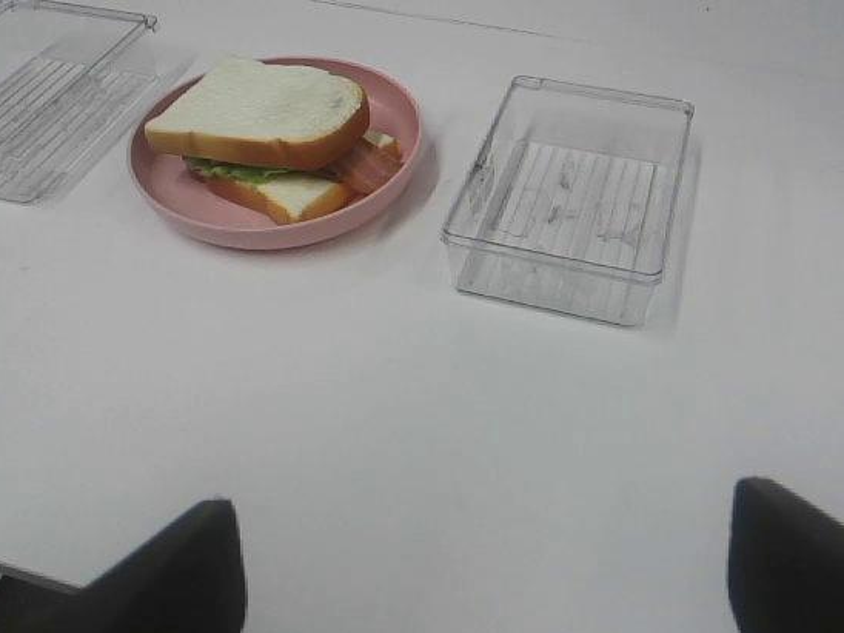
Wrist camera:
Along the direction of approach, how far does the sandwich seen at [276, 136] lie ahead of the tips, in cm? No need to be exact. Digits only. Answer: 42
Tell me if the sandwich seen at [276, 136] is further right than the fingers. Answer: Nope
